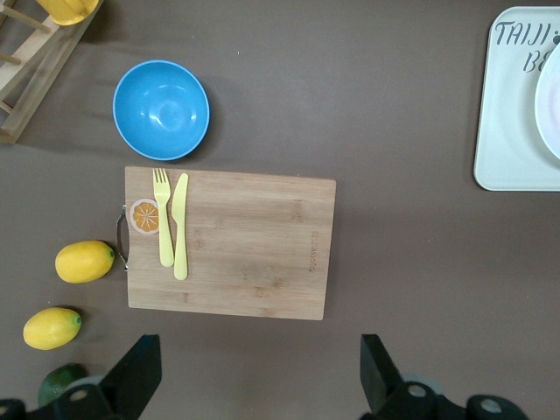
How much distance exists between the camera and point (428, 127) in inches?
20.59

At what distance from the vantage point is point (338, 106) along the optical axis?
517 mm

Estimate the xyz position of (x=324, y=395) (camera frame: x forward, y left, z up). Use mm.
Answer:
(611, -75, -328)

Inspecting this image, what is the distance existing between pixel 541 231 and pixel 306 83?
452 millimetres

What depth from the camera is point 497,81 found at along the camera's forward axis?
509 millimetres

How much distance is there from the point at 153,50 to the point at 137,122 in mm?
113

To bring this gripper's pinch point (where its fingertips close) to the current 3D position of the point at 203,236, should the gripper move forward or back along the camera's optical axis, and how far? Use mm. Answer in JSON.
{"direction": "forward", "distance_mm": 379}

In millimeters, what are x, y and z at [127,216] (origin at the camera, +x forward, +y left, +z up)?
(535, 246, -4)

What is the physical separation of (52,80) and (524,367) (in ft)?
2.99

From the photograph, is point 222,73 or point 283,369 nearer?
point 222,73

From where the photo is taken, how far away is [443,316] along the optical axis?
1.907 ft

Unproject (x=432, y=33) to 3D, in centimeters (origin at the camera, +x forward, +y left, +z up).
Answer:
(49.8, -22.2, 26.7)

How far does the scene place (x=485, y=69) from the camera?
0.51 m

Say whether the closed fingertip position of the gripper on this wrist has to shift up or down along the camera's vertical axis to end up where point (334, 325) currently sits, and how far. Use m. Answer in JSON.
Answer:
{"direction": "down", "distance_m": 0.130}

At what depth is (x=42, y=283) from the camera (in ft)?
1.87

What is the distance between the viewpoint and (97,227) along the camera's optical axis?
21.72 inches

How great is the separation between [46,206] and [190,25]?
365mm

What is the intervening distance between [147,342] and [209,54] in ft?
1.54

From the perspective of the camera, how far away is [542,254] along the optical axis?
56.0 centimetres

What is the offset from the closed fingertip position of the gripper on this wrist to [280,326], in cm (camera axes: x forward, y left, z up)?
(42.1, -0.6, -13.3)

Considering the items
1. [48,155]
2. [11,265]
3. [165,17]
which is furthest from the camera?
[11,265]

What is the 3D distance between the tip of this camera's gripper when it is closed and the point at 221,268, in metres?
0.40

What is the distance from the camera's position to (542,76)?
504 millimetres

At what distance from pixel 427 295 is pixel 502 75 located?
0.36 metres

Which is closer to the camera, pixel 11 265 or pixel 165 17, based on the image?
pixel 165 17

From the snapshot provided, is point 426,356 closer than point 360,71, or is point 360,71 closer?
point 360,71

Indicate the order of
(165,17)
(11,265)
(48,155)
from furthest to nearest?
1. (11,265)
2. (48,155)
3. (165,17)
